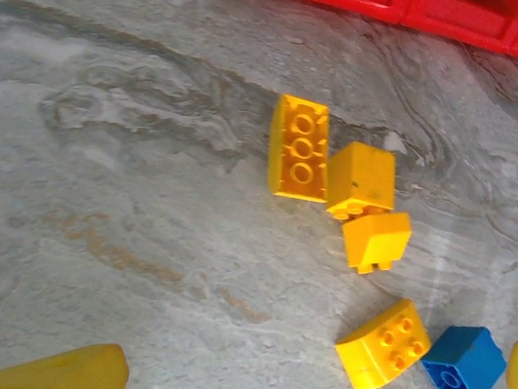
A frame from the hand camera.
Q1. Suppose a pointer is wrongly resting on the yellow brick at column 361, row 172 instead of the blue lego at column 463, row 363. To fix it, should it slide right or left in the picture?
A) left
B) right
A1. B

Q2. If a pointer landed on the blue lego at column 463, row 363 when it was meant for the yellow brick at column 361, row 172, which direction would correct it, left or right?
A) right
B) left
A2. B

